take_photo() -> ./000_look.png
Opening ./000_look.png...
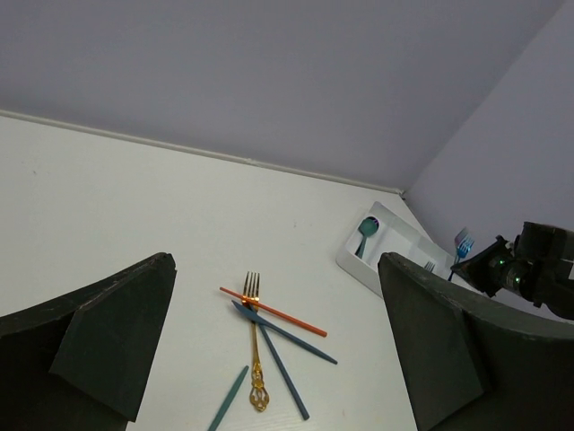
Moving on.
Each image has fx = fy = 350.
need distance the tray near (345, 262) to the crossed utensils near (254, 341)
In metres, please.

0.275

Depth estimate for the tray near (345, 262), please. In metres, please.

0.701

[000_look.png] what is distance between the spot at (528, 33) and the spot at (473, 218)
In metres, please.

0.469

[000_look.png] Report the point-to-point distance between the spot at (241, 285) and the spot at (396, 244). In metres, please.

0.455

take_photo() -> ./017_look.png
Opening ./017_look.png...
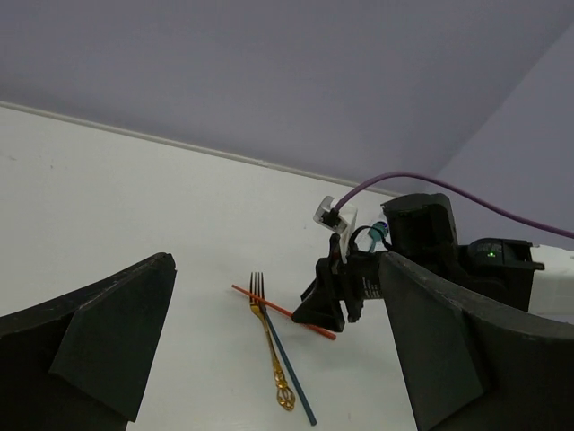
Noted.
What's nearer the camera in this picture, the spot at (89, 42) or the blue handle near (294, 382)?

blue handle near (294, 382)

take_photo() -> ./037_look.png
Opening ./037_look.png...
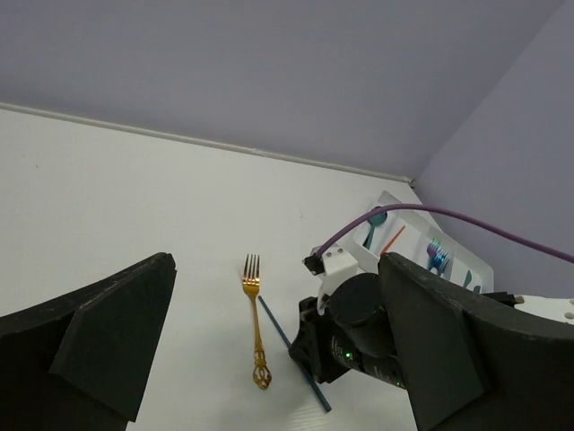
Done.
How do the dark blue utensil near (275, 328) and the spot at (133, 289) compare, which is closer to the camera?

spot at (133, 289)

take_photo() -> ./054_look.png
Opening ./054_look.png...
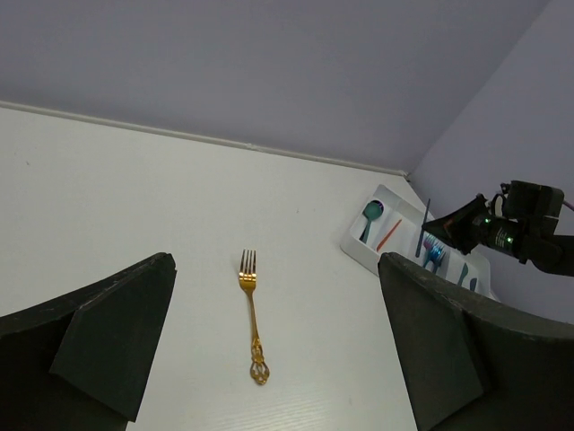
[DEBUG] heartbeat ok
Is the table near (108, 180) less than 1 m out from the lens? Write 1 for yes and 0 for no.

1

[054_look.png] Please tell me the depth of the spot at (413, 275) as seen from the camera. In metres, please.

0.112

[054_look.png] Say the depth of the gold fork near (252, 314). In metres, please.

0.503

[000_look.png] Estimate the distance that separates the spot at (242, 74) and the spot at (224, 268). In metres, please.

0.398

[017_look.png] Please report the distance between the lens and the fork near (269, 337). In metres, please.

0.509

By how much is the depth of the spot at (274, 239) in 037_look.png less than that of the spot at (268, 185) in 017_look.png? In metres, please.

0.150

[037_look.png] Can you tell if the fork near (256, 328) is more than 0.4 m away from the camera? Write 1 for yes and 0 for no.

1

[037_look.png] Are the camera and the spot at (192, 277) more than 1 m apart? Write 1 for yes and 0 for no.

0

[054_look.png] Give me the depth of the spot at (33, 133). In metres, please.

0.578

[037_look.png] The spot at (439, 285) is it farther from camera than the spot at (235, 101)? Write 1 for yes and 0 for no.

0

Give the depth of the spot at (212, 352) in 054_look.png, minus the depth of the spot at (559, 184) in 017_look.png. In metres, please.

-0.345

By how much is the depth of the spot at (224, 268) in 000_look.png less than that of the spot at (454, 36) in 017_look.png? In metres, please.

0.186

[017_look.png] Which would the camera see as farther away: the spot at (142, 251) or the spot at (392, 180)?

spot at (392, 180)

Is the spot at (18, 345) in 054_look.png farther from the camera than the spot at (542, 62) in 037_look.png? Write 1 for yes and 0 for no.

0

